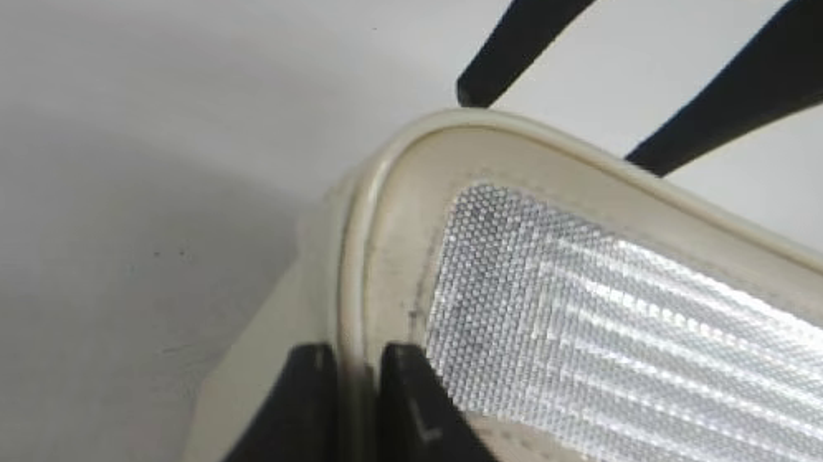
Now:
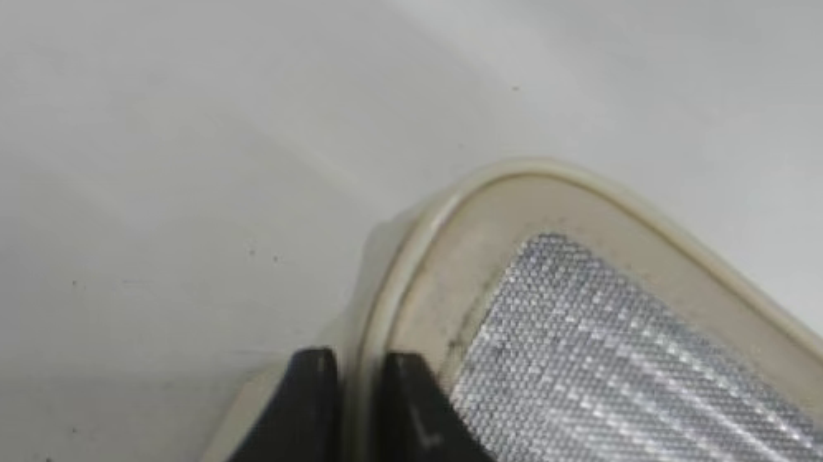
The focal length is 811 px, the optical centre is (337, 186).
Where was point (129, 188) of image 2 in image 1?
[19, 261]
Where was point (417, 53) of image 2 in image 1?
[266, 50]
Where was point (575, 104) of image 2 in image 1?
[430, 53]
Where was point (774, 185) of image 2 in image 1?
[633, 73]
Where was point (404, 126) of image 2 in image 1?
[273, 121]
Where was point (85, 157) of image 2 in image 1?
out of view
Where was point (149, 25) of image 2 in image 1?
out of view
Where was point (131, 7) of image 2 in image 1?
out of view
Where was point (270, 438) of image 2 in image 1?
on the gripper
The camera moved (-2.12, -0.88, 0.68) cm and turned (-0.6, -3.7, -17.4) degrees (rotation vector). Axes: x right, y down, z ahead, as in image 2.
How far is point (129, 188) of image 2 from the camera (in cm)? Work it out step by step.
In image 1: (19, 261)
Lens distortion: small
Without the rotation = (19, 261) rotated by (0.6, 3.7, 17.4) degrees = (71, 163)
Disparity in x = 71 - 129 = -58 px
Pixels from centre = 71 - 337 = -266 px
Depth = (focal length · move right - pixels from centre · move ahead) / disparity = (811 · (-2.12) - (-266) · 0.68) / (-58) = (-1719.32 - (-180.88)) / (-58) = -1538.44 / (-58) = 26.5 cm
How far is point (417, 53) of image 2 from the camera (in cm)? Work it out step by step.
In image 1: (266, 50)
Lens distortion: small
Without the rotation = (266, 50) rotated by (0.6, 3.7, 17.4) degrees = (363, 35)
Disparity in x = 363 - 417 = -54 px
Pixels from centre = 363 - 337 = 26 px
Depth = (focal length · move right - pixels from centre · move ahead) / disparity = (811 · (-2.12) - 26 · 0.68) / (-54) = (-1719.32 - 17.68) / (-54) = -1737 / (-54) = 32.2 cm
